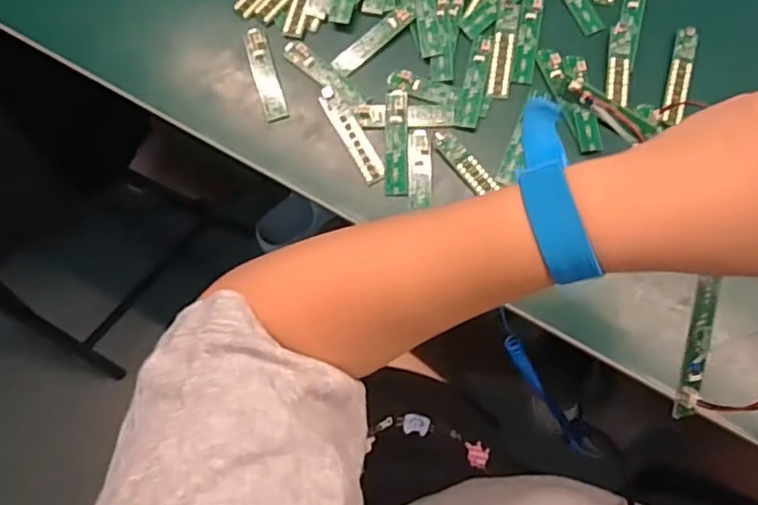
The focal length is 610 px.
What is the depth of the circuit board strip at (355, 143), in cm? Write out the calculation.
Endpoints: (324, 89), (380, 182)
Real span ≈ 8.6 cm
Span in the image = √((380 − 324)² + (182 − 89)²) = 109 px
Distance = focal length × real span ÷ span in the image = 610 × 8.6 ÷ 109 = 48.1 cm
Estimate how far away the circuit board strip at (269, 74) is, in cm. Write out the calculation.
Endpoints: (250, 27), (278, 121)
Real span ≈ 8.0 cm
Span in the image = √((278 − 250)² + (121 − 27)²) = 98 px
Distance = focal length × real span ÷ span in the image = 610 × 8.0 ÷ 98 = 49.8 cm
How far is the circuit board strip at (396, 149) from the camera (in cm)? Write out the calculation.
Endpoints: (396, 88), (396, 196)
Real span ≈ 8.5 cm
Span in the image = 196 − 88 = 108 px
Distance = focal length × real span ÷ span in the image = 610 × 8.5 ÷ 108 = 48.0 cm
